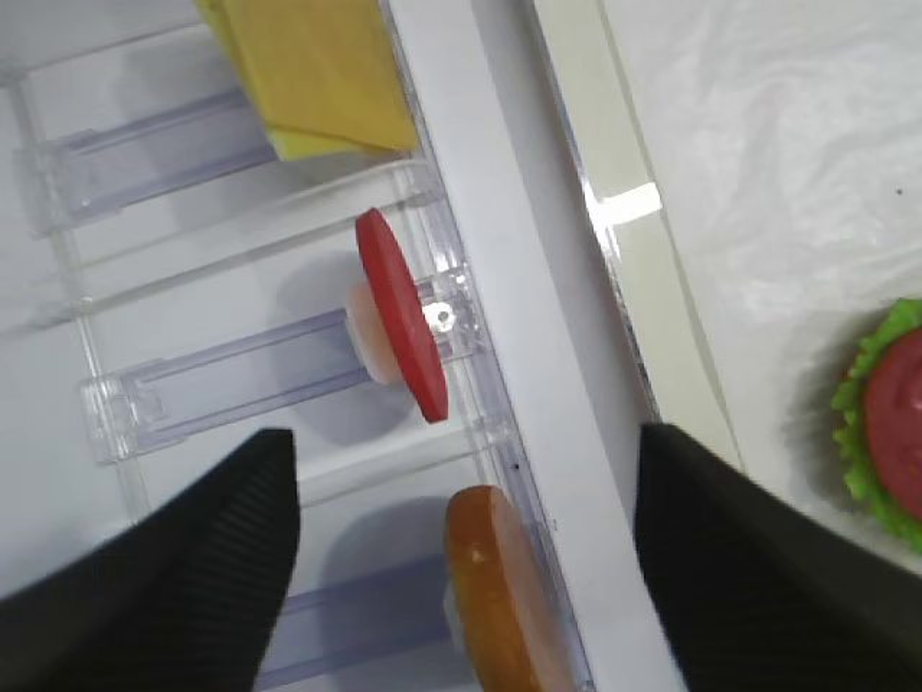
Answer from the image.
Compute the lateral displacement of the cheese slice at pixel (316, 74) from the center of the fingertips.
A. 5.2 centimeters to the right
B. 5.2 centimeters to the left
B
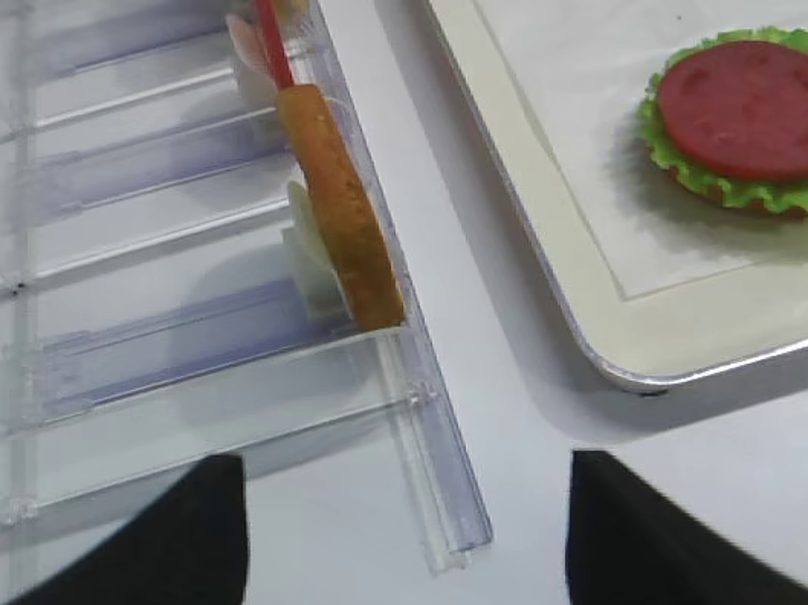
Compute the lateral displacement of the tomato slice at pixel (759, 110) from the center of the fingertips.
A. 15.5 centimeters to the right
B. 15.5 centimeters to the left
A
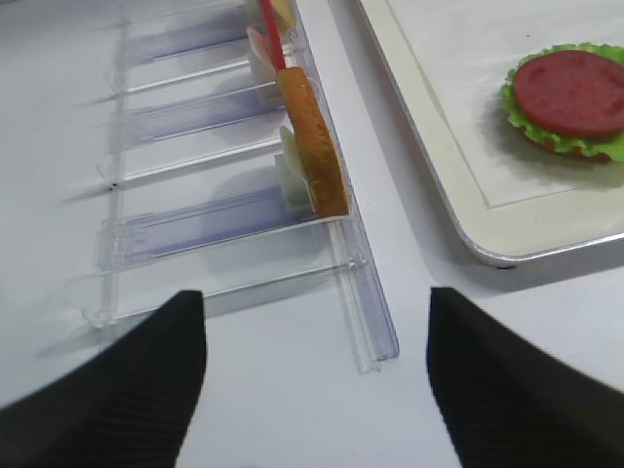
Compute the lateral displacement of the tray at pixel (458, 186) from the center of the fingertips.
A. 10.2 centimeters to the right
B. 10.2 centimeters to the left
A
